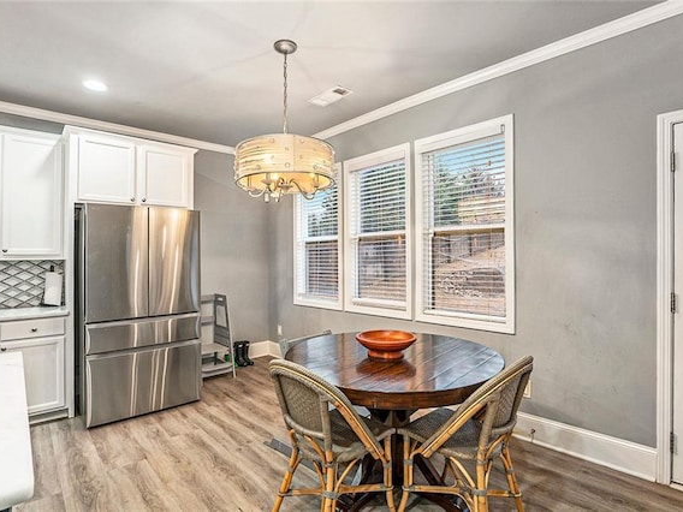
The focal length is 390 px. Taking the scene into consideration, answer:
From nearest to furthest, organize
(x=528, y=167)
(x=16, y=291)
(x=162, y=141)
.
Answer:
(x=528, y=167), (x=16, y=291), (x=162, y=141)

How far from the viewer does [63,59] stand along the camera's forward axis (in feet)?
9.00

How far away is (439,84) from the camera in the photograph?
3298 millimetres

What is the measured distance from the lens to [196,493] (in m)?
2.24

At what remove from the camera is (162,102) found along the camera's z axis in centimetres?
355

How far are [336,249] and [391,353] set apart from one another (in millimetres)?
2354

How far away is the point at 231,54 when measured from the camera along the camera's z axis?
2734mm

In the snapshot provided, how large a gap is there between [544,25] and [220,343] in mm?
4319

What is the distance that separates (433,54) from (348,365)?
2.21 m

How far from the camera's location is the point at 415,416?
3.25 metres

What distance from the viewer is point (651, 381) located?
7.78 feet

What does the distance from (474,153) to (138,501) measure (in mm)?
3280

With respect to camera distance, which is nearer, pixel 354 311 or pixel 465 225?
pixel 465 225

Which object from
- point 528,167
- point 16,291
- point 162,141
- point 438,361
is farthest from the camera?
point 162,141

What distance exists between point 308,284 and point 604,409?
314 cm

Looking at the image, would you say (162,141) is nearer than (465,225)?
No

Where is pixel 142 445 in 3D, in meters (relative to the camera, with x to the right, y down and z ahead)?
(-1.44, 1.37, 2.83)

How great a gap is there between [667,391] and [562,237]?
1058mm

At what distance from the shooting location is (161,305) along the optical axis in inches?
137

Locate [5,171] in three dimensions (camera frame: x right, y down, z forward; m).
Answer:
(-2.79, -0.70, 3.21)

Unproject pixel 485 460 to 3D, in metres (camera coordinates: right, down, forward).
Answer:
(0.61, 0.87, 1.70)

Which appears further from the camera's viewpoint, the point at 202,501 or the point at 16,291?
the point at 16,291

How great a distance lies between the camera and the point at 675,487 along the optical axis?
229 centimetres
